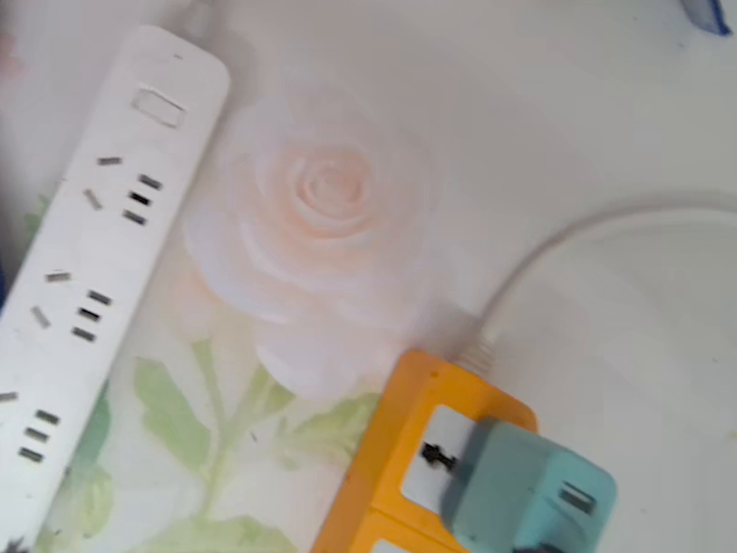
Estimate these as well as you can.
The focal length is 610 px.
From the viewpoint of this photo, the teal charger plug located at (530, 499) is 19.4 cm away.
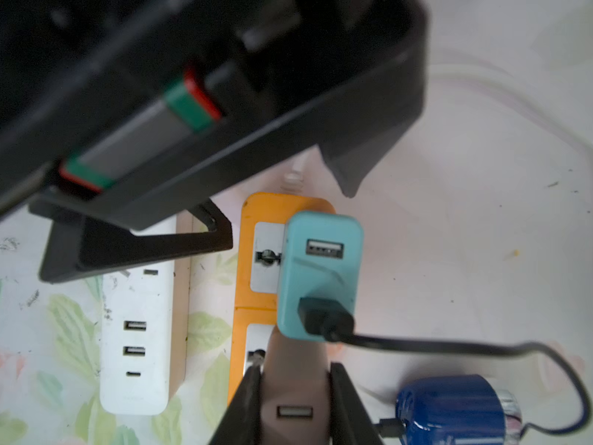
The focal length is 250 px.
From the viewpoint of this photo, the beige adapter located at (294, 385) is 7.3 cm away.
